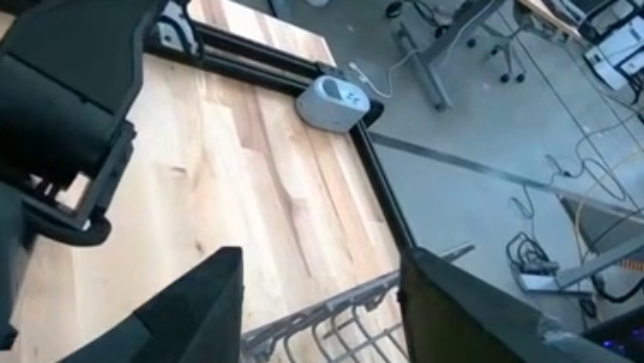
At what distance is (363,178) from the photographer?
2.691 ft

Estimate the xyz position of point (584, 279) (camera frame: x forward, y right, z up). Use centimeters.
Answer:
(294.1, 131.4, -49.5)

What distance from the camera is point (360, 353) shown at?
612 millimetres

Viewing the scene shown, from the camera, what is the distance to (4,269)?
0.183 meters

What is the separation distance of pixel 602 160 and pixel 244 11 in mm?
4120

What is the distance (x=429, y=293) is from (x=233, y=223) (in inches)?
20.52

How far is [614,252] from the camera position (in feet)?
8.530

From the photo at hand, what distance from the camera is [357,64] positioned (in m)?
2.866

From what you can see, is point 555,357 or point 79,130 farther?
point 79,130

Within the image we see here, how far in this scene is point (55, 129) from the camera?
23.0 centimetres

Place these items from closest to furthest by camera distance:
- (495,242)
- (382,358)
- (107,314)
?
1. (107,314)
2. (382,358)
3. (495,242)

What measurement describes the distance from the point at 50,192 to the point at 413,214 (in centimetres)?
222.1

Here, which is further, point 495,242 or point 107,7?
point 495,242

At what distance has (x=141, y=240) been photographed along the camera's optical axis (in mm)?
508

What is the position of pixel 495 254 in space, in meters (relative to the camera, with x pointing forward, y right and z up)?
(2.625, 0.783, -0.330)

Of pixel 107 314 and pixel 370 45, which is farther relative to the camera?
pixel 370 45

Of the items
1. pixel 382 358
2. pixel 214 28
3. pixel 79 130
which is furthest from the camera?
pixel 214 28

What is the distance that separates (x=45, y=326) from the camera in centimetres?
40.8

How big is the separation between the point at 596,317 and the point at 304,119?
249.4cm

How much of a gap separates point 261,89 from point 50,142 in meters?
0.562

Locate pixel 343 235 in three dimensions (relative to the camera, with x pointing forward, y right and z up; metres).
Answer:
(0.712, 0.025, -0.068)

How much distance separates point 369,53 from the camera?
3.027m
